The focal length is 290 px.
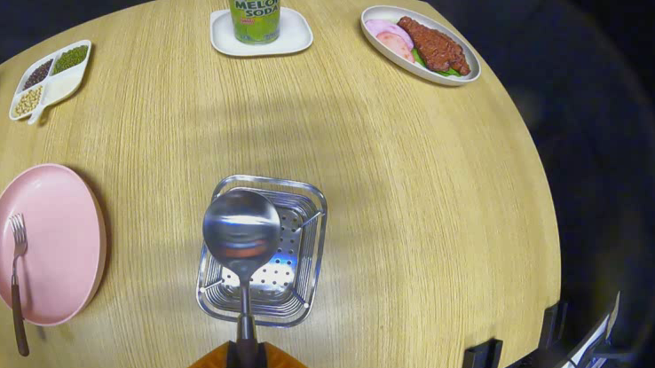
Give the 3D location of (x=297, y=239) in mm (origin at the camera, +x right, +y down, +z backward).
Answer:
(-27, 59, -264)

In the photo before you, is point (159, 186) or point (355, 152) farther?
point (355, 152)

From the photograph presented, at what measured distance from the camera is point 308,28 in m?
0.359

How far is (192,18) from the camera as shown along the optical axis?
0.365 metres

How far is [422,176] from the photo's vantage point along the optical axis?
317mm

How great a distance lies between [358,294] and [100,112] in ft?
1.284

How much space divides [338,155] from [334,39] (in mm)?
217

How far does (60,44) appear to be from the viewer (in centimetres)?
31.7

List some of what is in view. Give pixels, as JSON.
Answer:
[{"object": "spoon", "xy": [241, 230]}]

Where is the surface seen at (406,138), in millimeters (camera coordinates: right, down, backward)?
(93, -62, -330)

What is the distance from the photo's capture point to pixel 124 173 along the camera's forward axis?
0.258 meters

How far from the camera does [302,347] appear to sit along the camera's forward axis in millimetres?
233

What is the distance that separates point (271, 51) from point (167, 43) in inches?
6.37

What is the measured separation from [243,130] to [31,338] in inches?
15.89

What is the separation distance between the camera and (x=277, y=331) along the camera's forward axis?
0.767ft

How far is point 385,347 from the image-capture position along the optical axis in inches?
9.74
